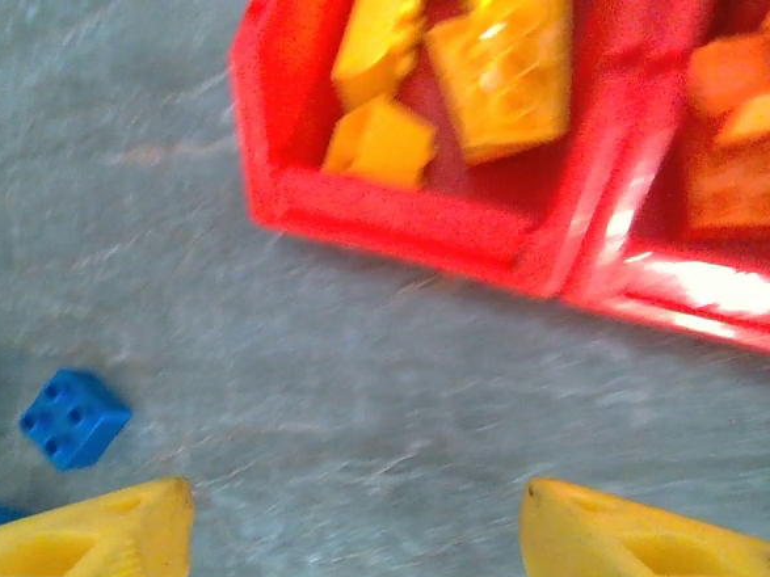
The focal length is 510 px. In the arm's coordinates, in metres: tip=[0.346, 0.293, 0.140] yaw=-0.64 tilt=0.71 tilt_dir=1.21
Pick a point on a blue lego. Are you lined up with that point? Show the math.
Blue lego: at (74, 417)
Going straight down, the gripper lands at: (423, 461)
Offset right in the image ≈ -0.144 m
Offset up in the image ≈ 0.016 m
Image right, in the arm's axes = (cos(yaw), sin(yaw)) = (cos(-0.64), sin(-0.64)) = (0.802, -0.597)
Image up, in the arm's axes = (-sin(yaw), cos(yaw)) = (0.597, 0.802)
Move = offset right × image right + offset up × image up = -0.144 × (0.802, -0.597) + 0.016 × (0.597, 0.802) = (-0.106, 0.099) m
New position = tip + move = (0.346, 0.293) + (-0.106, 0.099) = (0.240, 0.392) m
Length of the move = √((-0.106)² + 0.099²) = 0.145 m
Lined up (within 0.02 m)? 0.145 ≥ 0.02, so no
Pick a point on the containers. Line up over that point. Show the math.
Containers: at (428, 243)
Going straight down, the gripper lands at: (423, 461)
Offset right in the image ≈ 0.007 m
Offset up in the image ≈ 0.078 m
Image right, in the arm's axes = (cos(yaw), sin(yaw)) = (cos(-0.64), sin(-0.64)) = (0.802, -0.597)
Image up, in the arm's axes = (-sin(yaw), cos(yaw)) = (0.597, 0.802)
Move = offset right × image right + offset up × image up = 0.007 × (0.802, -0.597) + 0.078 × (0.597, 0.802) = (0.052, 0.058) m
New position = tip + move = (0.346, 0.293) + (0.052, 0.058) = (0.398, 0.351) m
Length of the move = √(0.052² + 0.058²) = 0.078 m
Lined up before the move (within 0.02 m)? 0.078 ≥ 0.02, so no
